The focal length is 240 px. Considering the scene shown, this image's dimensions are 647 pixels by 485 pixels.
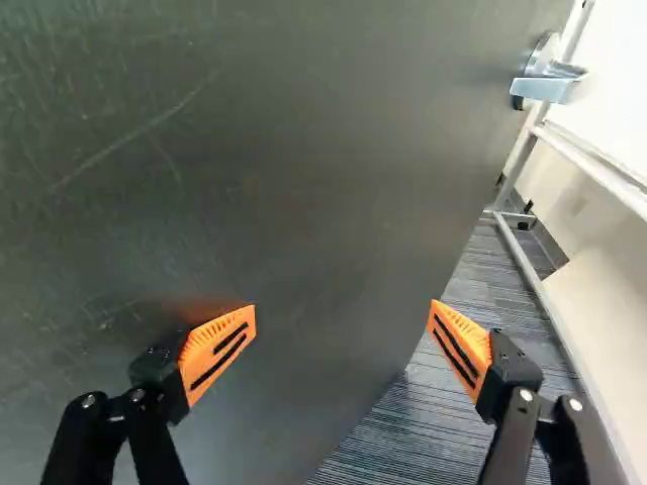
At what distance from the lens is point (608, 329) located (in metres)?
0.901

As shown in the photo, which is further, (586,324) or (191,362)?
(586,324)

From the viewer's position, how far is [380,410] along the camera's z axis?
882 mm

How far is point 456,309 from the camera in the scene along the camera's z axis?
1214 mm

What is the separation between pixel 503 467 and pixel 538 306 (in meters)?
1.541

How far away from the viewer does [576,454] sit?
0.082 metres

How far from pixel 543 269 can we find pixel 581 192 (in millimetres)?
469

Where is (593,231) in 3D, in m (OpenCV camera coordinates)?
(1.340, -0.112, 1.200)

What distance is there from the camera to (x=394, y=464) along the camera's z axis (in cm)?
76.9

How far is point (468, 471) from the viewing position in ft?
2.471

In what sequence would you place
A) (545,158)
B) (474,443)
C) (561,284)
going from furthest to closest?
(545,158)
(561,284)
(474,443)

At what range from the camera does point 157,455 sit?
7.9cm

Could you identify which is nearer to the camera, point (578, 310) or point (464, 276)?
point (578, 310)

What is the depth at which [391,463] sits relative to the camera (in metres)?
0.771

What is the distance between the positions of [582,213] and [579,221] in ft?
0.148

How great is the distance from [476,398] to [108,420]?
0.167 metres

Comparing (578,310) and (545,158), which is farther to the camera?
(545,158)

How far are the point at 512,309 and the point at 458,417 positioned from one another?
653 mm

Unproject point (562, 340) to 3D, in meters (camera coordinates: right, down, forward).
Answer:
(0.996, 0.373, 1.018)

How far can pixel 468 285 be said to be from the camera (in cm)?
133.0

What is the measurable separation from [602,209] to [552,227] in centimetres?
34.3

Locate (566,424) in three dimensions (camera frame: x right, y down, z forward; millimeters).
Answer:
(93, 68, 92)

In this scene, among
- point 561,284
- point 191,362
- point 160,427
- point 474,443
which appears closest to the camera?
point 160,427
